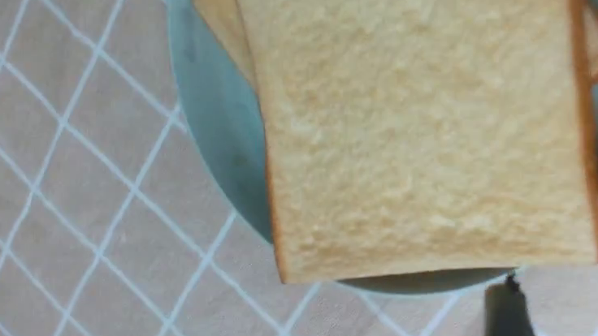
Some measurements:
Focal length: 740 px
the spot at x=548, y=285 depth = 25.4 cm
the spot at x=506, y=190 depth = 21.7 cm
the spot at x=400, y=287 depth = 26.2 cm
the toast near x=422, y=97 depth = 22.6 cm
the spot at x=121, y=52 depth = 34.1 cm
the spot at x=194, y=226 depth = 33.7 cm
